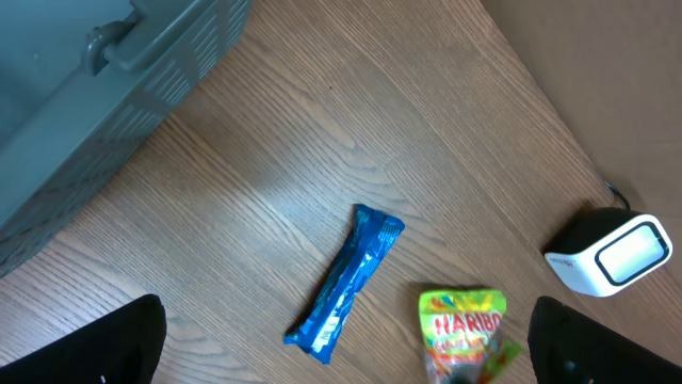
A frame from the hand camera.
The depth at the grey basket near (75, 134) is 16.2 cm.
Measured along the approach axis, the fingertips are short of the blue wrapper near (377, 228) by 27.8 cm.
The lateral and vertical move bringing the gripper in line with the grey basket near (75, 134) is 12.6 cm left and 2.5 cm up.
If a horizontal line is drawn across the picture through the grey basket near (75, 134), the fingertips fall below it.
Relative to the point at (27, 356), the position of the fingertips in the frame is higher.
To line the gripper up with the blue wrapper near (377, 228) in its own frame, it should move 4.1 cm right and 14.6 cm down.
